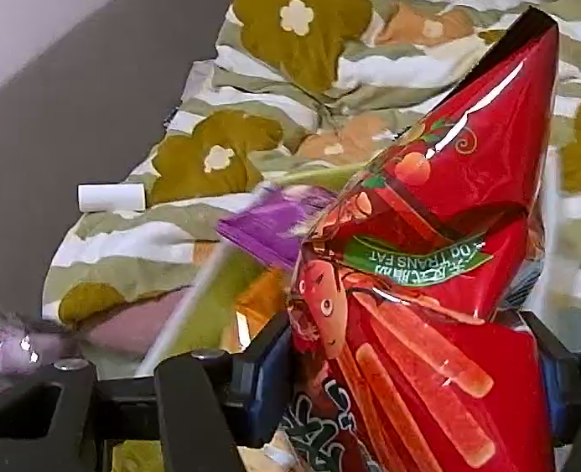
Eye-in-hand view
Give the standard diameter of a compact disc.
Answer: A standard compact disc is 120 millimetres in diameter.
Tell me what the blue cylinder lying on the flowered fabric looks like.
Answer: The small cylinder on the fabric is white, not blue.
Is the surface at (243, 403) located more distant from the camera compared to the surface at (251, 170)?
Answer: No
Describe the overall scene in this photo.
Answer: A black gripper is holding a shiny red snack bag printed with cartoon artwork and orange sticks. Behind it are a purple packet and an orange packet in what looks like a light-coloured container. They are on fabric patterned with flowers and green and white stripes, next to a plain grey area.
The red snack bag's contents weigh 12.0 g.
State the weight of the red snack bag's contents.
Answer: 12.0 g
